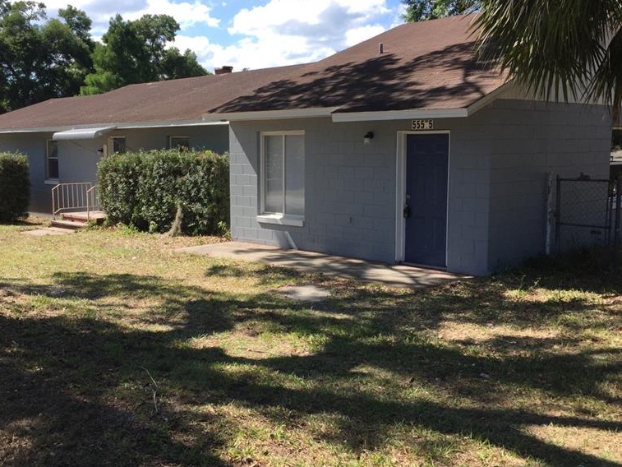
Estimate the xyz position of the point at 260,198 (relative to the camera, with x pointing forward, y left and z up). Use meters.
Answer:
(13.72, 1.04, 0.71)

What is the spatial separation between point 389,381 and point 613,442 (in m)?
1.77

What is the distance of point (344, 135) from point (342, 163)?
0.49 metres

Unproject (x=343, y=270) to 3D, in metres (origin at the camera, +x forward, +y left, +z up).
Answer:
(11.03, -0.52, -0.61)

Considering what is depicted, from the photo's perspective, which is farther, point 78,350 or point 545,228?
point 545,228

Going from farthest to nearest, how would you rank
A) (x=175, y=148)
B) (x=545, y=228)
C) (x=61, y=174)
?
1. (x=61, y=174)
2. (x=175, y=148)
3. (x=545, y=228)

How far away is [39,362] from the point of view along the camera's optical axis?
234 inches

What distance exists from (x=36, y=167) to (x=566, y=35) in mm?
19184

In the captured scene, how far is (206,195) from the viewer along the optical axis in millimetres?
15018

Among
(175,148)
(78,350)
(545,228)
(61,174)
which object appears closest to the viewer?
(78,350)

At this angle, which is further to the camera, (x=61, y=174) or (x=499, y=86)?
(x=61, y=174)

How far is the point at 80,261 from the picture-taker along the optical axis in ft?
39.3

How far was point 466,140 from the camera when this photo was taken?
10.4 metres

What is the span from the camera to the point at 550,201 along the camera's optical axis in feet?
37.5

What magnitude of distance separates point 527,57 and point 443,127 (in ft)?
8.70

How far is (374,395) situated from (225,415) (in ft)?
4.05

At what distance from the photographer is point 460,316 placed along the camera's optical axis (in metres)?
8.22

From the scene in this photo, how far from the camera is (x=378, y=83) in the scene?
469 inches

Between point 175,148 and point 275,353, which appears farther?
point 175,148

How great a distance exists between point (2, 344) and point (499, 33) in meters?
6.52

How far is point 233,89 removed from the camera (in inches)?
778

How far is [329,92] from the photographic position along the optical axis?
1239cm

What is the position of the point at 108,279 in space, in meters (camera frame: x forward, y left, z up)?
(10.27, 3.13, -0.70)
